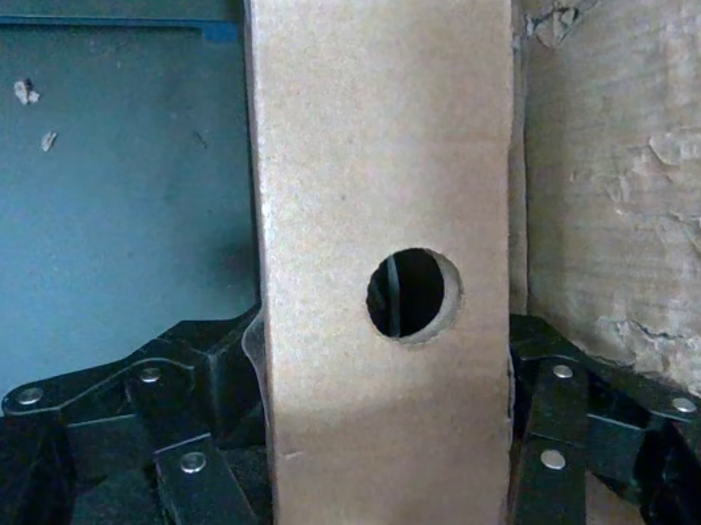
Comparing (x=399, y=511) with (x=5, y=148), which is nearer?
(x=399, y=511)

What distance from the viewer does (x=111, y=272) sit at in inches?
9.94

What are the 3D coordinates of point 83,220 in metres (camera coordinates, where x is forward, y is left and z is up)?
(0.248, 0.116, 0.018)

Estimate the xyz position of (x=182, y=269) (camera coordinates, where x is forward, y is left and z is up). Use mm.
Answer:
(259, 76, -3)

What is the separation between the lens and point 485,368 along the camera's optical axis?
0.120 m

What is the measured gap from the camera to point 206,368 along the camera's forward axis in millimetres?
115

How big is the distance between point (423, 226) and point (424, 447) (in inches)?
1.79

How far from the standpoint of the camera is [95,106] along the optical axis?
24.4 cm

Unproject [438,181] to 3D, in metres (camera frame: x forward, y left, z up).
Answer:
(0.117, -0.018, 0.016)

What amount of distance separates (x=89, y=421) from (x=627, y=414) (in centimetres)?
9.9

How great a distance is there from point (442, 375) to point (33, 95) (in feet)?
0.704

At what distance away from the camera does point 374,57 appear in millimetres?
113

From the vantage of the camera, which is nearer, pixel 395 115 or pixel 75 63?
pixel 395 115

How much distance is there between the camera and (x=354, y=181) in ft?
0.372

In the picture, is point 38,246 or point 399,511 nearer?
point 399,511

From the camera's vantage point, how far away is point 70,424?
9.9 cm

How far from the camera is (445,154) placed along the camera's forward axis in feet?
0.383

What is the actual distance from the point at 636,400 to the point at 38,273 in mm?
235

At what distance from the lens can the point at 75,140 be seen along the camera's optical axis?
24.4 centimetres

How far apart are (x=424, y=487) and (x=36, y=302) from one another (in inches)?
7.91
